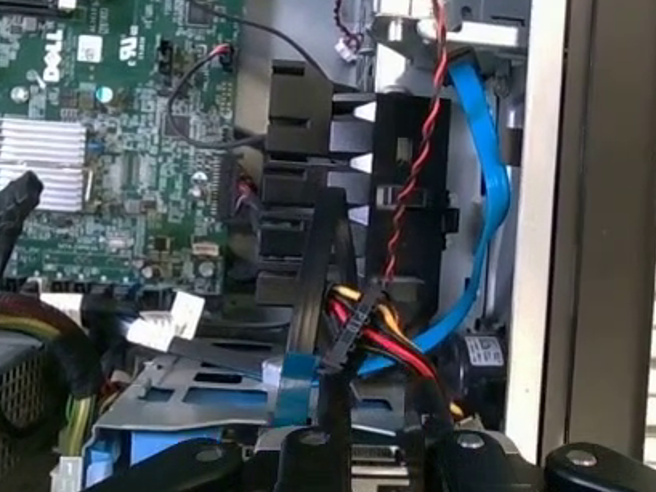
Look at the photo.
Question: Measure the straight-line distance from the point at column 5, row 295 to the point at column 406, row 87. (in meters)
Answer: approx. 0.181 meters

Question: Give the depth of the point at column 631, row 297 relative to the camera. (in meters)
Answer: approx. 0.187 meters

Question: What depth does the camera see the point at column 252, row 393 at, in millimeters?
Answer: approx. 244 millimeters

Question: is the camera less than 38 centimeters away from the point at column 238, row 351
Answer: yes

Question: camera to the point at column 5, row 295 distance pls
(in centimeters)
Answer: approx. 25.2 centimeters

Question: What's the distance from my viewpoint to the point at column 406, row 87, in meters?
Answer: approx. 0.253 meters

